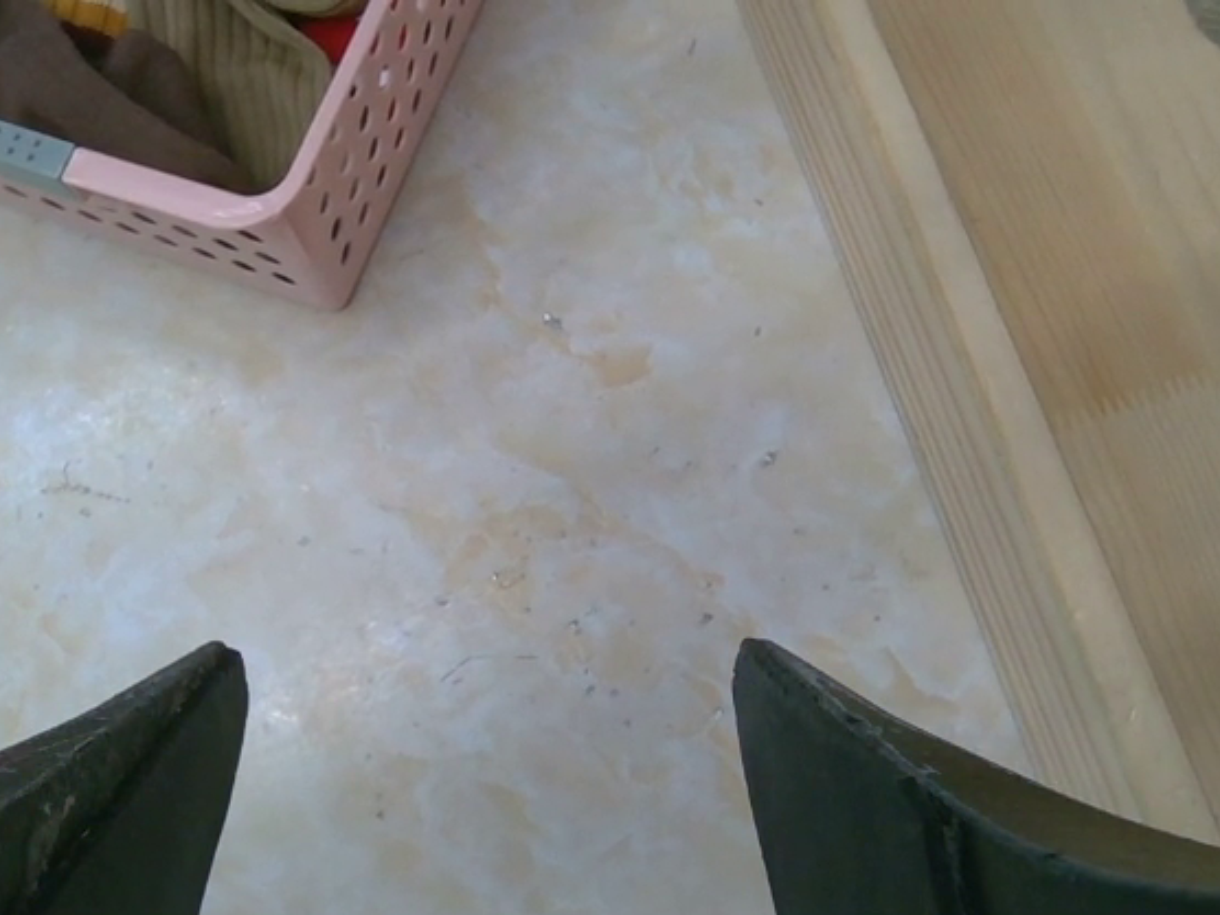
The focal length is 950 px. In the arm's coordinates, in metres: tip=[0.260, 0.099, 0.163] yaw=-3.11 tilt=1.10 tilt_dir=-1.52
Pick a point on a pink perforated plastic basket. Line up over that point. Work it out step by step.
Pink perforated plastic basket: pixel (290, 240)
Where the gripper would land: (521, 709)
Gap right in the picture ≈ -0.062 m
Gap up in the picture ≈ 0.127 m
Picture right, in the arm's axes = (cos(yaw), sin(yaw)) = (cos(-3.11), sin(-3.11)) = (-1.000, -0.032)
Picture up, in the arm's axes = (-sin(yaw), cos(yaw)) = (0.032, -1.000)
Move = gap right × picture right + gap up × picture up = -0.062 × (-1.000, -0.032) + 0.127 × (0.032, -1.000) = (0.066, -0.125) m
Goal = tip + move = (0.260, 0.099) + (0.066, -0.125) = (0.326, -0.026) m
Length of the move = √(0.066² + (-0.125)²) = 0.141 m
Lined up to begin with (within 0.02 m)? 0.141 ≥ 0.02, so no
